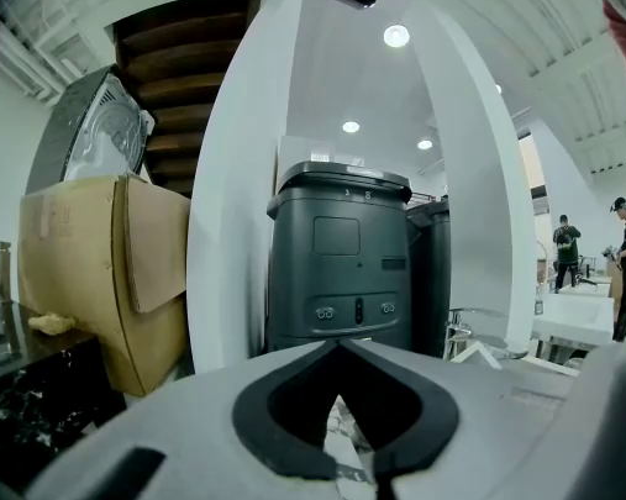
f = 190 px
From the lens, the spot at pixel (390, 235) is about 64.2 cm away.
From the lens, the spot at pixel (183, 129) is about 137.3 cm away.
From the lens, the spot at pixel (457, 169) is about 53.8 cm away.
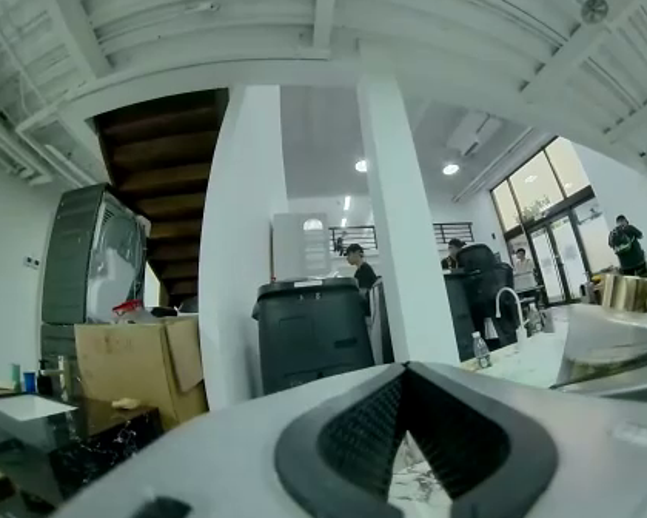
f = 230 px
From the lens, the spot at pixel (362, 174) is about 566.9 cm away.
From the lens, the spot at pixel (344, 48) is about 125.1 cm away.
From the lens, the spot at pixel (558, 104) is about 125.0 cm away.
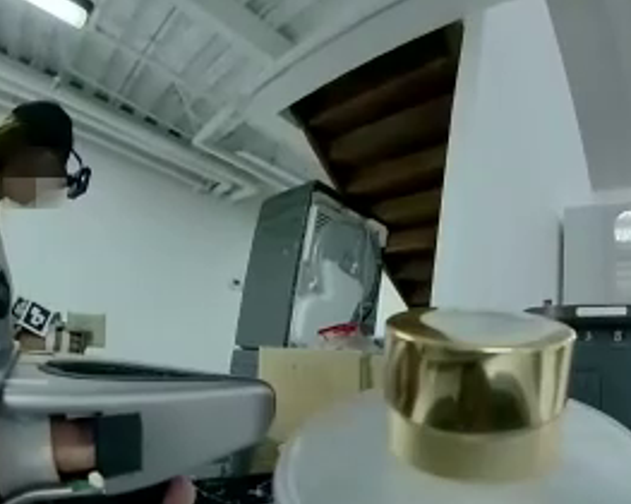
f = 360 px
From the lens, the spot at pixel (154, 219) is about 326.6 cm away.
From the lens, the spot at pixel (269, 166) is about 300.0 cm away.
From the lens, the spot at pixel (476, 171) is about 113.2 cm away.
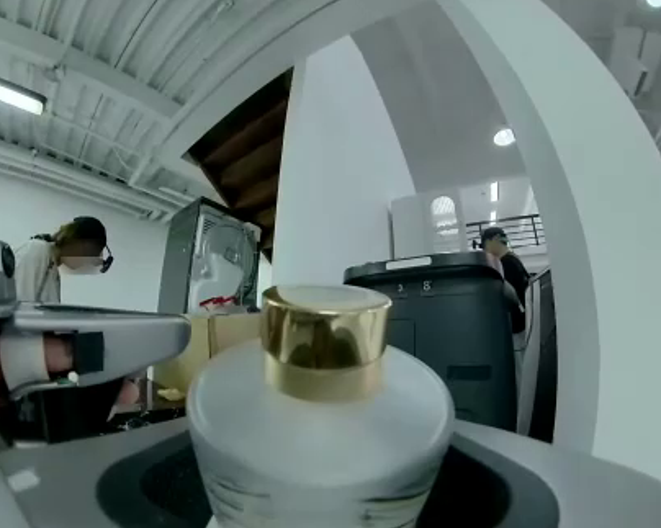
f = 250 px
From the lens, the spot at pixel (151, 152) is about 183.2 cm away.
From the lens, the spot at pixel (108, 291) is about 226.9 cm away.
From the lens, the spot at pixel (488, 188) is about 459.2 cm away.
